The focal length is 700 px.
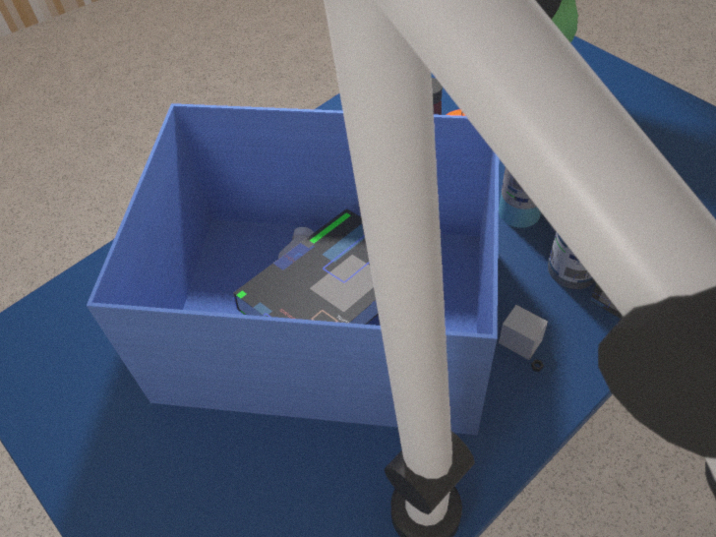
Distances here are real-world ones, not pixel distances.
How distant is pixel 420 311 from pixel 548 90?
222mm

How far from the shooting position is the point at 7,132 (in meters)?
2.56

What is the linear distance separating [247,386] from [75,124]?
2.10m

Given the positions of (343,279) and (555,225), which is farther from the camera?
(343,279)

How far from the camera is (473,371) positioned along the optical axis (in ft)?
2.30

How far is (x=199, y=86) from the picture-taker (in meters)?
2.65

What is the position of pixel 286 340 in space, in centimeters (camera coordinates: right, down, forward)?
(-7.1, 7.2, 69.9)

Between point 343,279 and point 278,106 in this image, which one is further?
point 278,106

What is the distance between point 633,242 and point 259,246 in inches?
31.80

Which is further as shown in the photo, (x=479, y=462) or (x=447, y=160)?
(x=447, y=160)

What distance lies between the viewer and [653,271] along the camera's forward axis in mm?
231

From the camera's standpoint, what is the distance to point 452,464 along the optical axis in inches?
25.00

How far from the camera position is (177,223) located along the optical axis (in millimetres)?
905

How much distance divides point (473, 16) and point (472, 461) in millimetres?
493

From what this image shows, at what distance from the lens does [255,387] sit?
797mm

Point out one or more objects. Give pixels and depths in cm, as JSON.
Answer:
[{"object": "block", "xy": [522, 331], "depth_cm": 84.9}]

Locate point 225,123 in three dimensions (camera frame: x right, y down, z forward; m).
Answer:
(-0.166, -0.182, 0.878)

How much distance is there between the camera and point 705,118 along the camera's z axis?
3.655 feet
